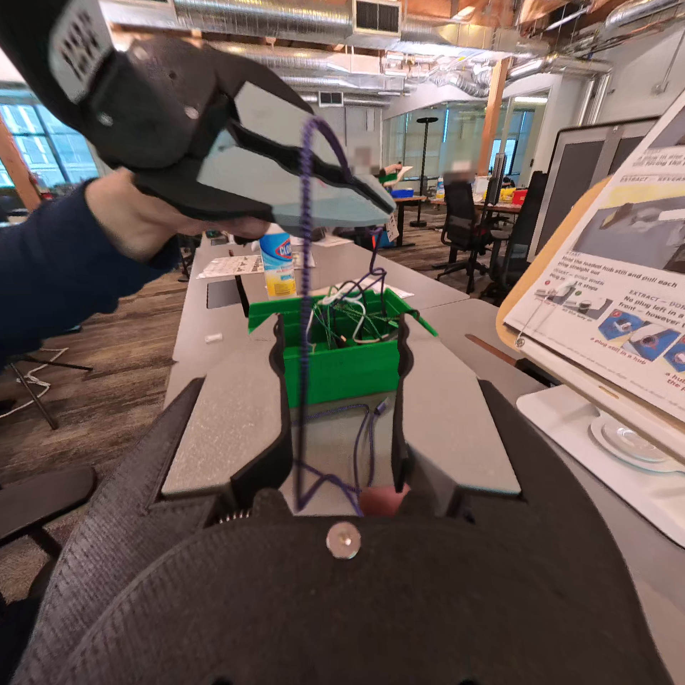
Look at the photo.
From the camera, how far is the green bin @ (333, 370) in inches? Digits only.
16.2

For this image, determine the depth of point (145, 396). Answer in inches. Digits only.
65.9

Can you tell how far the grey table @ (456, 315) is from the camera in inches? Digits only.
27.7

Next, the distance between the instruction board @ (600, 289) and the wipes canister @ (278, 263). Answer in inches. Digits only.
25.8

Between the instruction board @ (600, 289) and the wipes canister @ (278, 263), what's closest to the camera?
instruction board

